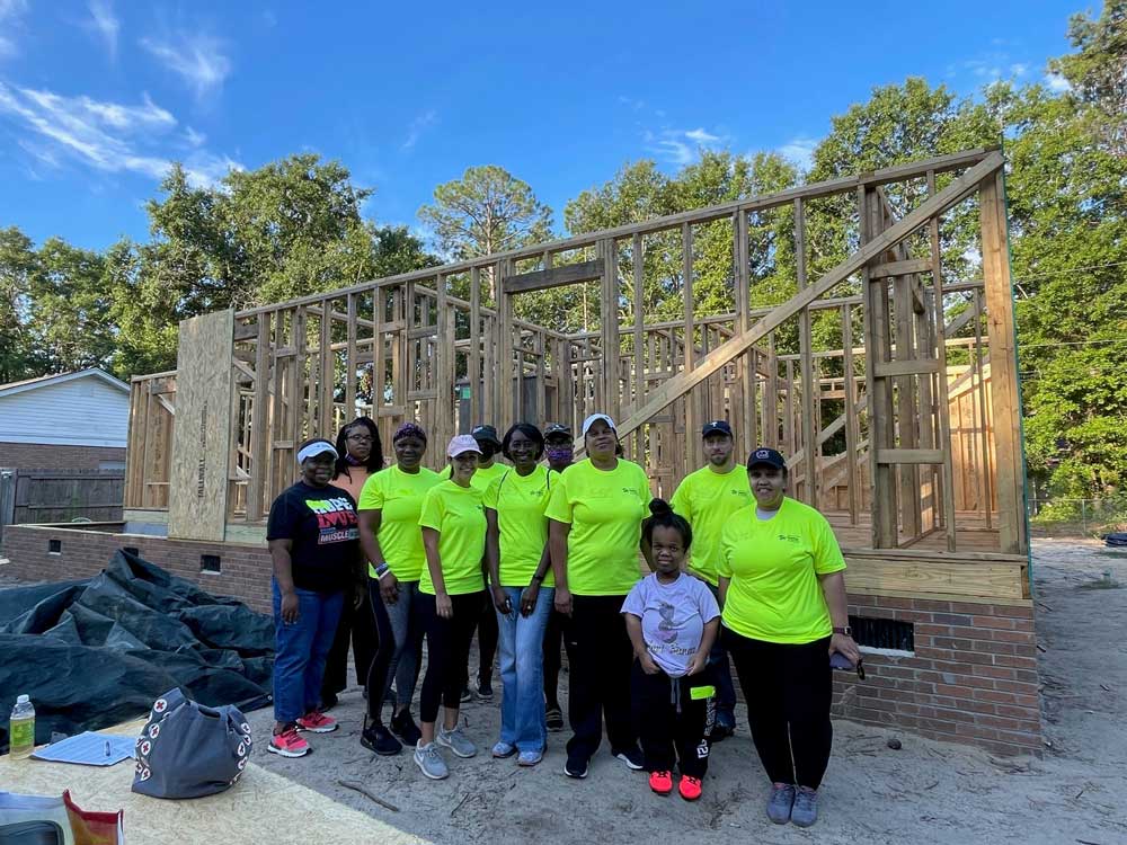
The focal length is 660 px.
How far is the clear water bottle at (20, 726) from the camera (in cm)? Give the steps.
Edges: (23, 694), (21, 758)
Actual size ≈ 31.5 cm
Apparent size = sqrt((23 - 21)^2 + (758 - 694)^2) = 64 px
Depth = focal length * actual size / apparent size = 660 * 31.5 / 64 = 324.8 cm
